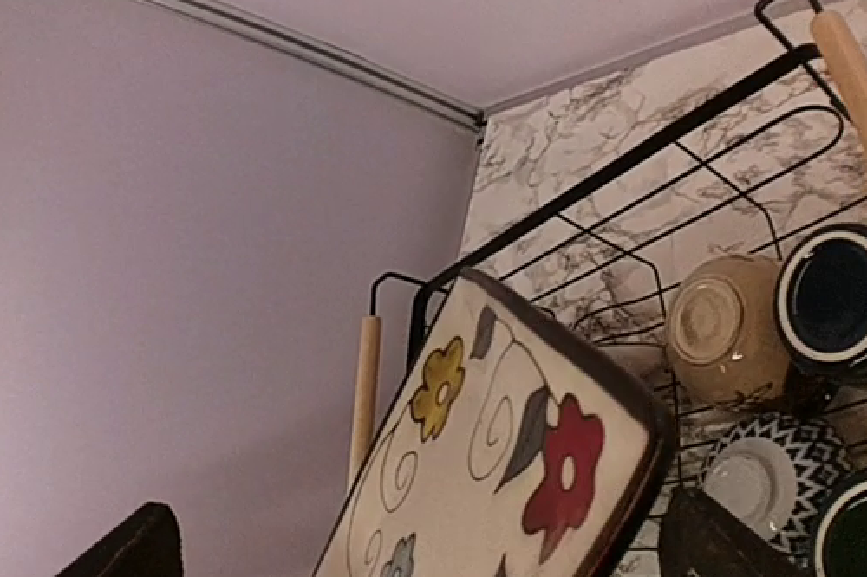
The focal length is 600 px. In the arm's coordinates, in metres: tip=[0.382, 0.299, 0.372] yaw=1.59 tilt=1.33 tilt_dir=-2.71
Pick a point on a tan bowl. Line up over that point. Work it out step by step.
Tan bowl: pixel (727, 352)
Going straight down, the gripper lands at: (559, 542)
Offset right in the image ≈ -0.074 m (as if seen from straight overhead; perspective puts the point's pixel right of the landing spot)
Offset up in the image ≈ 0.125 m
Image right, in the arm's axes = (cos(yaw), sin(yaw)) = (cos(1.59), sin(1.59)) = (-0.019, 1.000)
Image up, in the arm's axes = (-sin(yaw), cos(yaw)) = (-1.000, -0.019)
Move = offset right · image right + offset up · image up = -0.074 · (-0.019, 1.000) + 0.125 · (-1.000, -0.019) = (-0.124, -0.076) m
Target = tip + move = (0.382, 0.299) + (-0.124, -0.076) = (0.258, 0.223) m
Distance to move = √((-0.124)² + (-0.076)²) = 0.145 m
Lined up before the move (within 0.02 m)? 0.145 ≥ 0.02, so no
